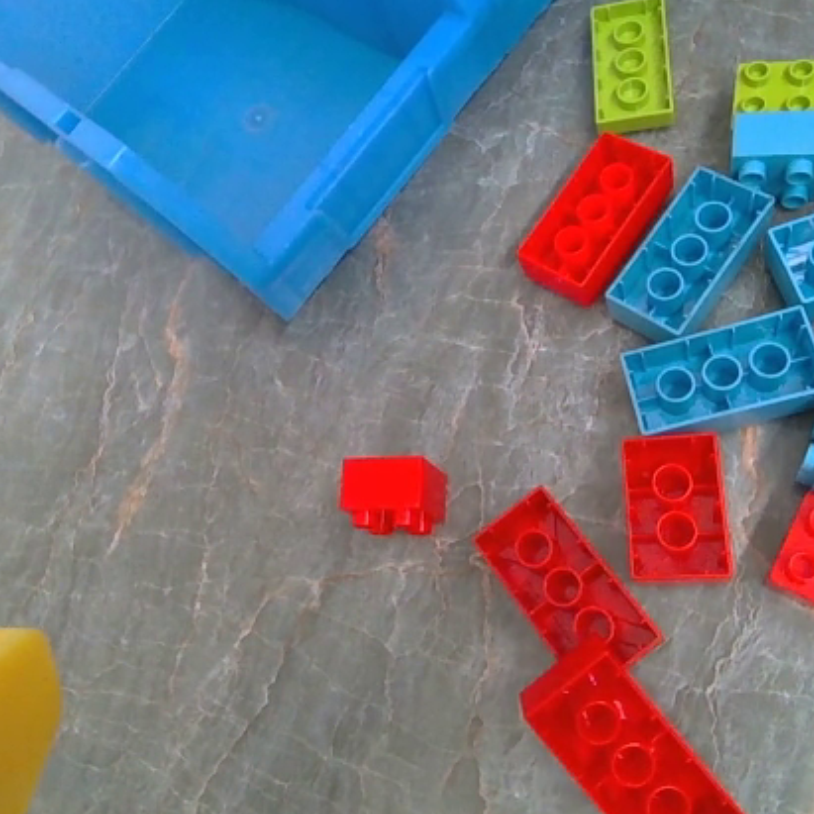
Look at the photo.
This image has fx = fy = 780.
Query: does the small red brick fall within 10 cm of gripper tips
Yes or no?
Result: no
